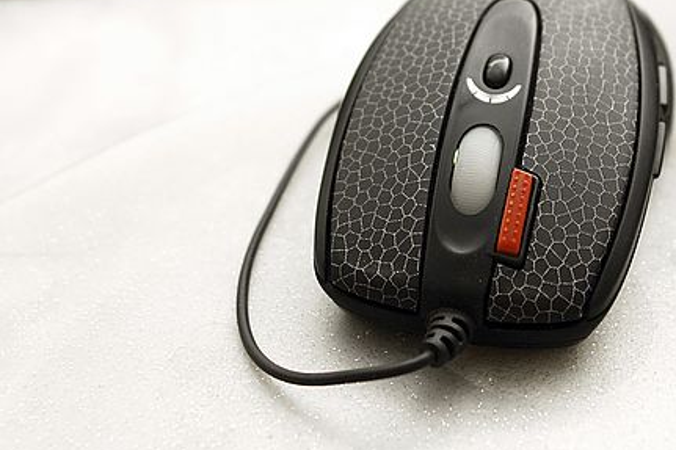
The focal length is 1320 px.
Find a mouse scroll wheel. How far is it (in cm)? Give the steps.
Location: (476, 170)
Opposite edges: (466, 215), (485, 127)
Size in pixels = √((485 - 466)² + (215 - 127)²) = 90 px
Physical size ≈ 2.2 cm
Distance from the camera = focal length · physical size / size in pixels = 1320 · 2.2 / 90 = 32.3 cm
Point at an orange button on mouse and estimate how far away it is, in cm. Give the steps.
Location: (516, 214)
Opposite edges: (508, 257), (523, 170)
Size in pixels = √((523 - 508)² + (257 - 170)²) = 88 px
Physical size ≈ 2.1 cm
Distance from the camera = focal length · physical size / size in pixels = 1320 · 2.1 / 88 = 31.5 cm
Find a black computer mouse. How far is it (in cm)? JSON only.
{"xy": [497, 157], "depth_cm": 32.4}
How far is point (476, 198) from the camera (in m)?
0.318
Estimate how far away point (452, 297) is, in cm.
31.2
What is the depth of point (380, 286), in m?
0.317
